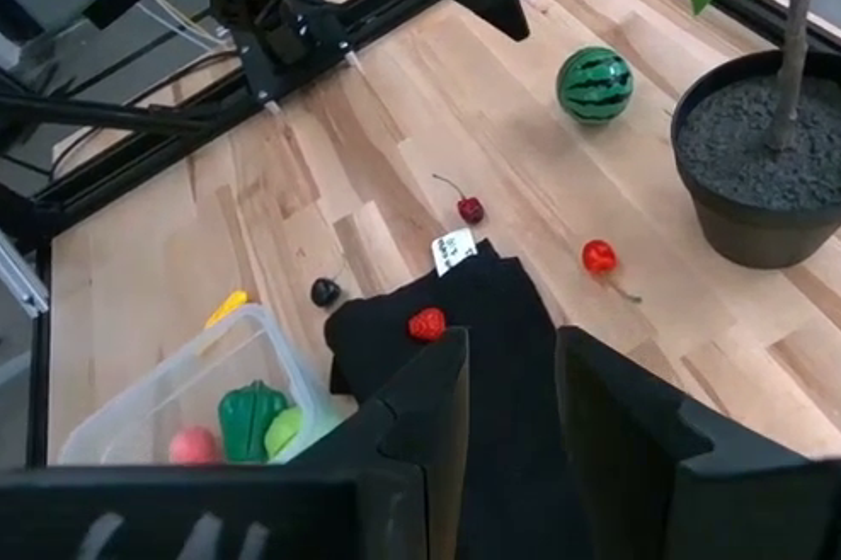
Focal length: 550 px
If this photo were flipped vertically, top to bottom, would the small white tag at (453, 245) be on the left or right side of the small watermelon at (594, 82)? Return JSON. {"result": "left"}
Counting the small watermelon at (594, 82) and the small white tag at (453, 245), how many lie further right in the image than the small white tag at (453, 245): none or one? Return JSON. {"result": "one"}
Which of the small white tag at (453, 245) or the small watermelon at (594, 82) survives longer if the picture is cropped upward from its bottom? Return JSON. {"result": "the small watermelon"}
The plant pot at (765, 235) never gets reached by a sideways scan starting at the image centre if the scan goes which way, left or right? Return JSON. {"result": "left"}
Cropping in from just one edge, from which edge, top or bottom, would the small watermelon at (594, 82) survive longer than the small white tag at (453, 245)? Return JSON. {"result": "bottom"}
